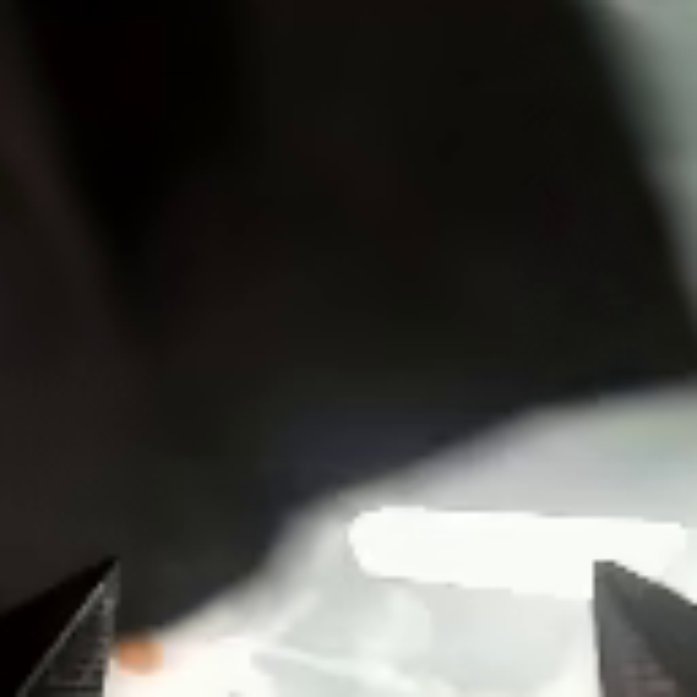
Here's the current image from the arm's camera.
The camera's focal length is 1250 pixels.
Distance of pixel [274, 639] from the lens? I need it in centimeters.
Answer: 30.0 centimeters.
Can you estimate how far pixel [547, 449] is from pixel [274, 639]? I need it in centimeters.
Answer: 11.8 centimeters.
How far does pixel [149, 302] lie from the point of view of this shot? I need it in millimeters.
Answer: 247 millimeters.
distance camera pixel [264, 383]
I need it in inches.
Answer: 9.7 inches.
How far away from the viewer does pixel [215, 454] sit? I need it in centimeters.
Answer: 26.0 centimeters.
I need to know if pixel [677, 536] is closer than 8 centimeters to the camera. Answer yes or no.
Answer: No.
